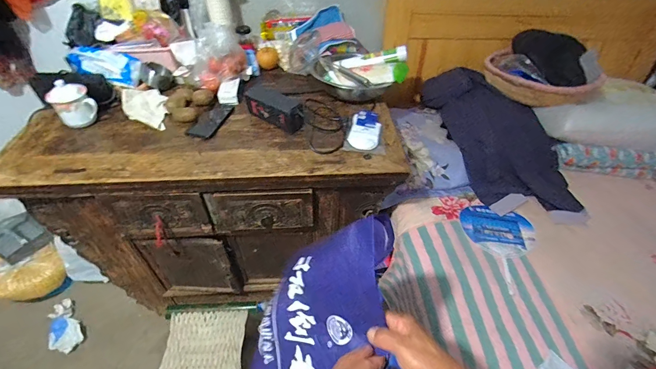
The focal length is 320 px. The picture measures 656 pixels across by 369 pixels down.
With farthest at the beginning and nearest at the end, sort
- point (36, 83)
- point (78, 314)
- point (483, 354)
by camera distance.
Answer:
point (78, 314) → point (36, 83) → point (483, 354)

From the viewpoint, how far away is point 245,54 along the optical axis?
1055 millimetres

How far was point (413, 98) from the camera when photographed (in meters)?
1.234

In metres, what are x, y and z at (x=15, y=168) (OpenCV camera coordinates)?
(-0.724, -0.036, 0.739)

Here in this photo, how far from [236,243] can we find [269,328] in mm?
535

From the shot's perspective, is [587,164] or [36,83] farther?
[587,164]

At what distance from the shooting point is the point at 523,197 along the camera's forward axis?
1.060m

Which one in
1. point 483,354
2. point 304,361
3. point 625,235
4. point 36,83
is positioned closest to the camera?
point 304,361

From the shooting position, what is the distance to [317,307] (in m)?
0.470

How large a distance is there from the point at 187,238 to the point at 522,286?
93.6 cm

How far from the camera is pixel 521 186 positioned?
3.492ft

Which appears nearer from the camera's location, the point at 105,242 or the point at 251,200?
the point at 251,200

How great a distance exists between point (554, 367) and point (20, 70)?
73.07 inches

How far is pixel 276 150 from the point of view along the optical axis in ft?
2.692

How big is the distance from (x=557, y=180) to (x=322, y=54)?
2.957ft

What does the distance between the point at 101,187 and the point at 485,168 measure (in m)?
1.097

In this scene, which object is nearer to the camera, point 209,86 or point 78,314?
point 209,86

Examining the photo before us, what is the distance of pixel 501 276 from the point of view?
2.883 feet

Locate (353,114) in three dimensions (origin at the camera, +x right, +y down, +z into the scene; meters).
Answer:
(0.073, -0.204, 0.926)

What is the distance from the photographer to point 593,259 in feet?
2.952

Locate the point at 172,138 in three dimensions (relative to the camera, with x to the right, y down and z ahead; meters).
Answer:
(-0.409, -0.120, 0.836)

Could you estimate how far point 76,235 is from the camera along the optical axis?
2.932 feet

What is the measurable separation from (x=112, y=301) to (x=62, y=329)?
0.560ft
